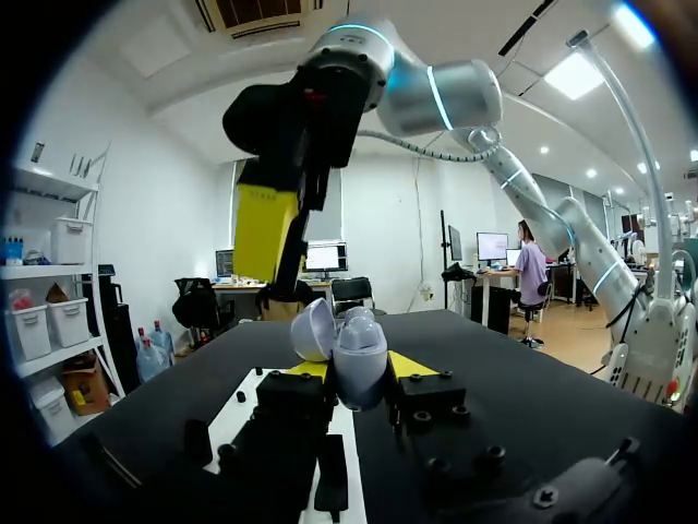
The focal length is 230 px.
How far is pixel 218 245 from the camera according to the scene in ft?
8.989

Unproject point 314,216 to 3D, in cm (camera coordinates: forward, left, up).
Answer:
(285.2, 57.5, 63.4)

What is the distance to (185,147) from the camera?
1900 mm

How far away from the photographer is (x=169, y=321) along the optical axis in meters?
1.759

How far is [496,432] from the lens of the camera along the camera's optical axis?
0.153 m

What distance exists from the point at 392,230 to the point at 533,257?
1808 millimetres

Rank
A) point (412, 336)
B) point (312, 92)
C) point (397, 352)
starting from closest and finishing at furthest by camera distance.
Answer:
point (312, 92) < point (397, 352) < point (412, 336)

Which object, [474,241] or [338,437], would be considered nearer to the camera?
[338,437]

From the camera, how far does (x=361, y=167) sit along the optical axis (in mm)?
2920

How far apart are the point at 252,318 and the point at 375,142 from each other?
8.890ft

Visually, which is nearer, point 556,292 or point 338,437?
point 338,437

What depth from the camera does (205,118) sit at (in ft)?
5.246

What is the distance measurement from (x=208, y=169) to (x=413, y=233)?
299.1 cm

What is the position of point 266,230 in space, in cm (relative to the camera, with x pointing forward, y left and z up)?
(8.6, 3.7, 1.4)

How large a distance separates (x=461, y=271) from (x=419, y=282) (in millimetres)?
926

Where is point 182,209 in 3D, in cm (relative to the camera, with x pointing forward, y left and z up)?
(203.3, 206.2, 66.8)

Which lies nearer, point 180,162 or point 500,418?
point 500,418

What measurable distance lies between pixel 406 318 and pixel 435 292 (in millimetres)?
2532

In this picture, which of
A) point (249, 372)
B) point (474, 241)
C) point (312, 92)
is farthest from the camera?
point (474, 241)

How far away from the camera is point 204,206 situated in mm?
2478

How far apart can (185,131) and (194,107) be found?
46.0 centimetres

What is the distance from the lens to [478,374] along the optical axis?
27.9 cm

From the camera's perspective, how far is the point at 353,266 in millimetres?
2926
